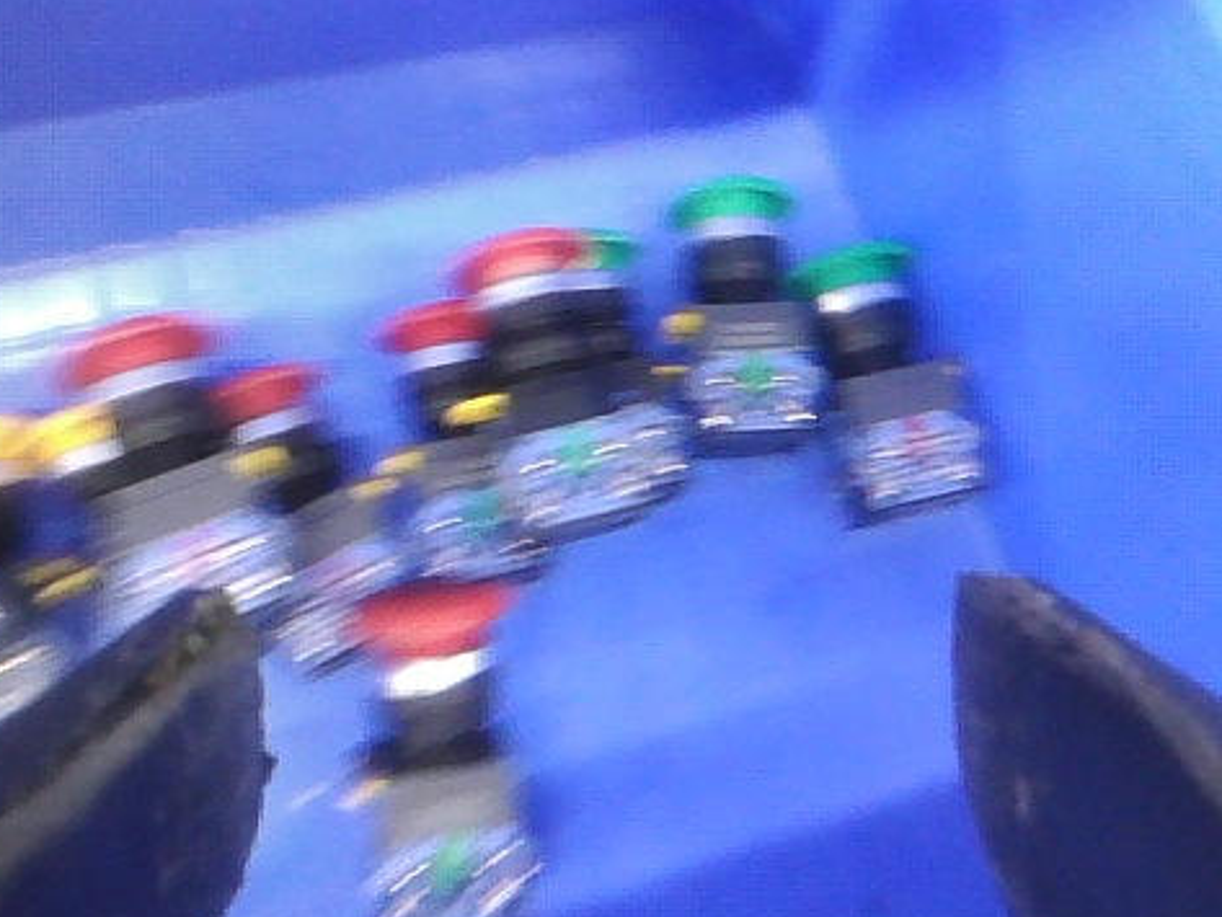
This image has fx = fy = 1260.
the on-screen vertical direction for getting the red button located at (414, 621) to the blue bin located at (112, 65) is up
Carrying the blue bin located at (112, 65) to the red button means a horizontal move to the right in the frame.
